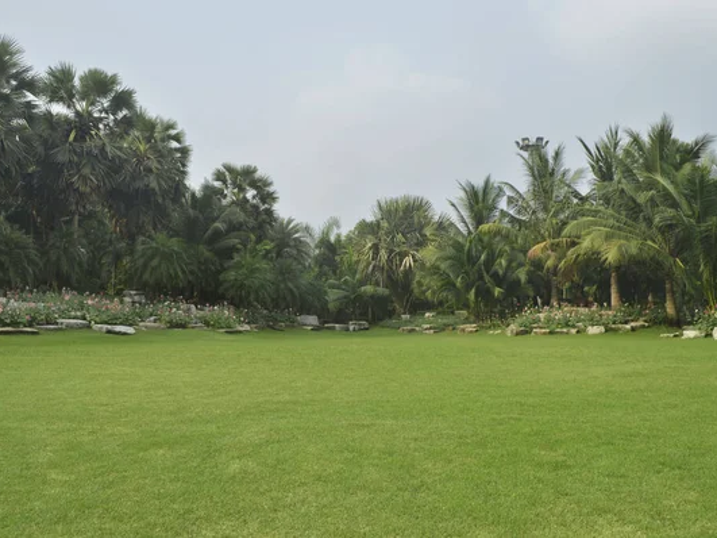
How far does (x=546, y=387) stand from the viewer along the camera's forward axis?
598cm

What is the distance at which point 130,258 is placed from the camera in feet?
72.0

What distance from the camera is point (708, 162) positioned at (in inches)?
660

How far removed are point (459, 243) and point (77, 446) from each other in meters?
18.1

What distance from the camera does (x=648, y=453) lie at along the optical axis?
347 centimetres

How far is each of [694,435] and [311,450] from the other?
2.57 m

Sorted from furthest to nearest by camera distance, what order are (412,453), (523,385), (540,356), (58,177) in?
1. (58,177)
2. (540,356)
3. (523,385)
4. (412,453)

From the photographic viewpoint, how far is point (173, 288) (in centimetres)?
2268

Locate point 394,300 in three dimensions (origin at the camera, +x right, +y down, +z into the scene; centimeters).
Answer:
(184, 160, 2892)

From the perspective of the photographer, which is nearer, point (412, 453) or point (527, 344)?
point (412, 453)

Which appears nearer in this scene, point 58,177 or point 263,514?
point 263,514

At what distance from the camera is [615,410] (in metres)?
4.70

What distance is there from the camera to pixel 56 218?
22061 millimetres

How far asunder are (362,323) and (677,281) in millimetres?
12609

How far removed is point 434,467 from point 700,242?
13.3 metres

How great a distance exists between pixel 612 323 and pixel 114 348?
494 inches

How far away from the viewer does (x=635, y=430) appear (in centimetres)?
400

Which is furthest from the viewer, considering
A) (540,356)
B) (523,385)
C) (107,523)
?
(540,356)

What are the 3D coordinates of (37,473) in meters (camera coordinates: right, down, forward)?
(-1.81, 1.15, 3.28)

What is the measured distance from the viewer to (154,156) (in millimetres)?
24324

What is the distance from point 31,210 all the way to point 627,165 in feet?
68.3

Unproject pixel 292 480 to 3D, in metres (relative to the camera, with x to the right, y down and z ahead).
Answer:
(-0.36, 1.15, 3.13)

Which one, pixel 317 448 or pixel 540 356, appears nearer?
pixel 317 448
